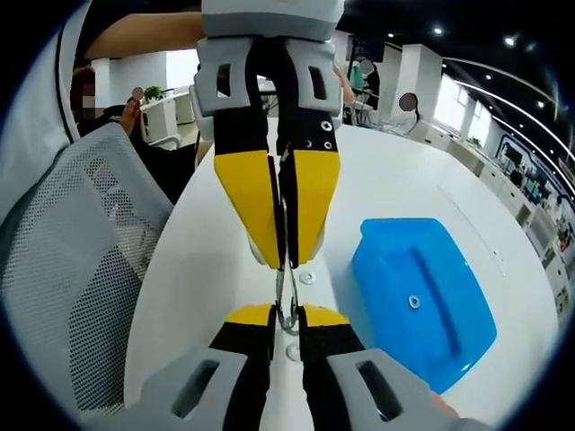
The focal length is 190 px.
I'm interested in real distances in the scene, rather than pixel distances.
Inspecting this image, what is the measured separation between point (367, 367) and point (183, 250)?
7.99 inches

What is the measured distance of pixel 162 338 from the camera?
0.373 ft

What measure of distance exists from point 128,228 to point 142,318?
0.408ft

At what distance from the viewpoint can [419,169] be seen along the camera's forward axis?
446 millimetres

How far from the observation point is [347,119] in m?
2.071

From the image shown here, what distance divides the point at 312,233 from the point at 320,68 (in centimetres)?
8.9

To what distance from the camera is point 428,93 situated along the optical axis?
2.553 meters

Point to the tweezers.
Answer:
(285, 295)

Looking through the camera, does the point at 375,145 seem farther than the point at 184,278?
Yes

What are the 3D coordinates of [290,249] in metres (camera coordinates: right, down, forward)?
(0.000, 0.012, 0.078)

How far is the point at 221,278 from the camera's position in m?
0.170

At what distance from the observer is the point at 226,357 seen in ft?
0.163

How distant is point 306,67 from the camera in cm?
7.8

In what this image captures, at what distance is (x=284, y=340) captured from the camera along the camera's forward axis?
0.132m

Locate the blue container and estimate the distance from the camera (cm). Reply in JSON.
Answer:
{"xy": [373, 270], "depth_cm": 15.0}

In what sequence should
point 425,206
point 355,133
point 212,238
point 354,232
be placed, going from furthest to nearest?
point 355,133, point 425,206, point 354,232, point 212,238

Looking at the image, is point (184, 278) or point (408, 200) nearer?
point (184, 278)

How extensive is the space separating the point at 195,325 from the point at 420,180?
51.5cm

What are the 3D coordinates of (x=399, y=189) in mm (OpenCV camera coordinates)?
(221, -62, 336)

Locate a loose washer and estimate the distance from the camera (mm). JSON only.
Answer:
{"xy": [308, 277], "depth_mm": 180}
